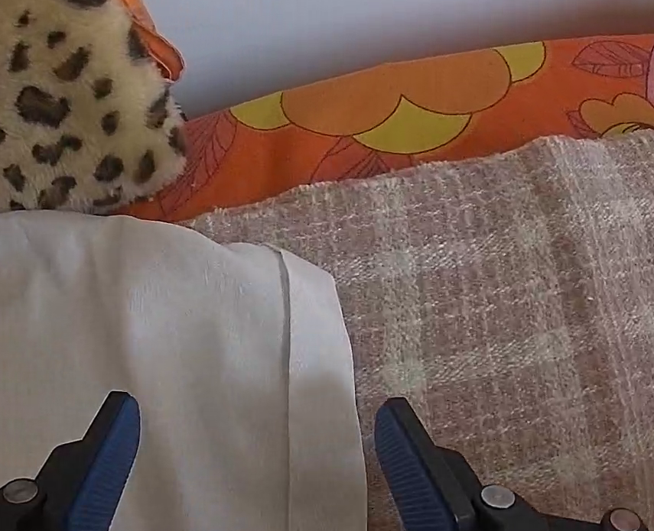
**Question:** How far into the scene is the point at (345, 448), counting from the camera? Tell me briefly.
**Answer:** Maybe 131 mm.

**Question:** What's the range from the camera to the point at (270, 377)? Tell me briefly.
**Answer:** It's 136 mm away.

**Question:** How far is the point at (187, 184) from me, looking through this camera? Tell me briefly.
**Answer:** It's 204 mm away.

